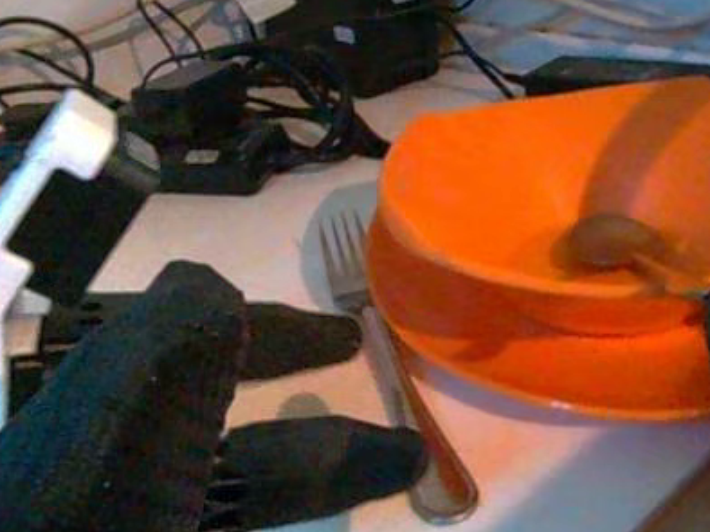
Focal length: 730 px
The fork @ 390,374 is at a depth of 29.0 cm.
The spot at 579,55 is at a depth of 53.2 cm.
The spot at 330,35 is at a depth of 60.8 cm.
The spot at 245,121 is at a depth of 50.9 cm.
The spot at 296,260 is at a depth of 38.9 cm.
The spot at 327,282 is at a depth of 36.4 cm.
